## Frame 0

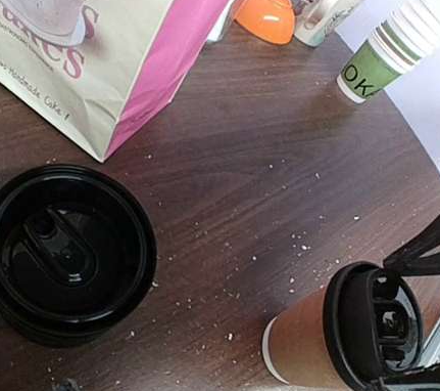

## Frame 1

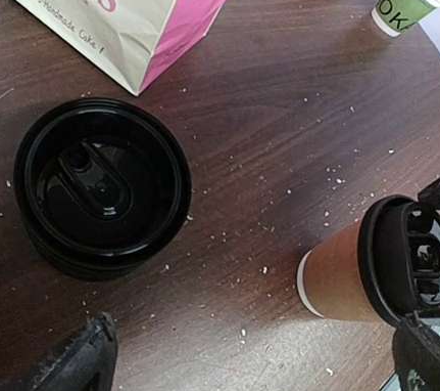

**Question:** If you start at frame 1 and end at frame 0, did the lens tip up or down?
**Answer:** Up.

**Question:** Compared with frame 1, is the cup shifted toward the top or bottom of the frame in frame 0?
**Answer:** Bottom.

